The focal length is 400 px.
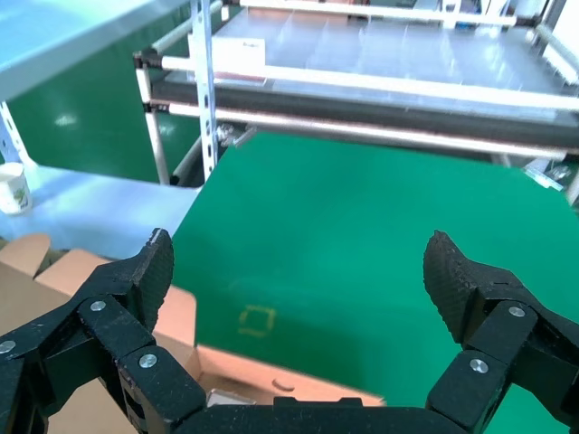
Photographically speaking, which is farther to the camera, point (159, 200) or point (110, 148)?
point (110, 148)

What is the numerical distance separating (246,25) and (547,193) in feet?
3.15

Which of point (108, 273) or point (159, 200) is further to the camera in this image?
point (159, 200)

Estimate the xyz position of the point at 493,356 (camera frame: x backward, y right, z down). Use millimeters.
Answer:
(-87, 45, 31)

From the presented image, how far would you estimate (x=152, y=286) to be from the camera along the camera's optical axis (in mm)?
128

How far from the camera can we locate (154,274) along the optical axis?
0.13 metres

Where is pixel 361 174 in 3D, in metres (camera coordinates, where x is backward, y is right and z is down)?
(-0.652, 0.117, -0.069)

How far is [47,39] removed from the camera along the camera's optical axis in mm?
314

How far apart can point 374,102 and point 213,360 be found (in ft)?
2.41

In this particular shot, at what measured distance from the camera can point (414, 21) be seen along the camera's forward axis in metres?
1.35

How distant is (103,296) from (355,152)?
0.63m

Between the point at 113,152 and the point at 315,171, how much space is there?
5.626ft

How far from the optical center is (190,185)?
1.15 m

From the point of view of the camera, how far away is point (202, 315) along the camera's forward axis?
431 millimetres

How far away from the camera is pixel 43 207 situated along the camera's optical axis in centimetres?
72.4

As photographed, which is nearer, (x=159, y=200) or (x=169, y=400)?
(x=169, y=400)

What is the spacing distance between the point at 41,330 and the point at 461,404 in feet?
0.32

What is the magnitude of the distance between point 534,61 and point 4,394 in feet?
4.35

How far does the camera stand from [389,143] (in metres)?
0.92

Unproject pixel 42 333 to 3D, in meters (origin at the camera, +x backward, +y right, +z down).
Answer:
(-0.096, -0.062, 0.029)

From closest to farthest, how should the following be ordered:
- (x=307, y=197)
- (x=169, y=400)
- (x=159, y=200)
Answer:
(x=169, y=400)
(x=307, y=197)
(x=159, y=200)

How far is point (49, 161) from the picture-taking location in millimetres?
1961

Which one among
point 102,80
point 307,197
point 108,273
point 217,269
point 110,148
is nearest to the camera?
point 108,273
